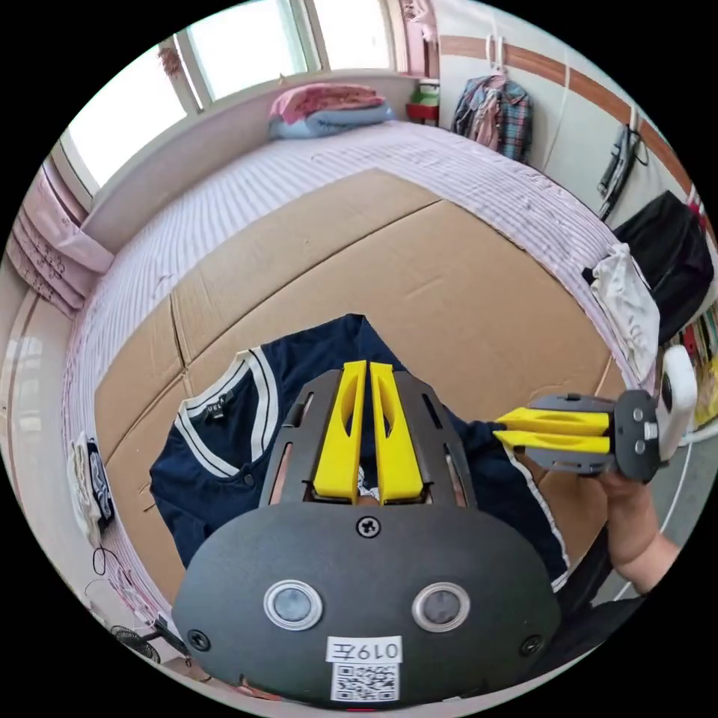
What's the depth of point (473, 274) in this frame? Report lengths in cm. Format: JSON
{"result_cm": 36.0}

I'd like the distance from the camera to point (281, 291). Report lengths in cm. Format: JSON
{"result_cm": 39.2}

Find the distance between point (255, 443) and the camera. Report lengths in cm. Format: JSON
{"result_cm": 29.2}

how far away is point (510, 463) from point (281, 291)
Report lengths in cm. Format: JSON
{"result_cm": 50.2}

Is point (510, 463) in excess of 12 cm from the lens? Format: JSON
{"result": true}

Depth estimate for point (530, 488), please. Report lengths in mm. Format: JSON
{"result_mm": 225}

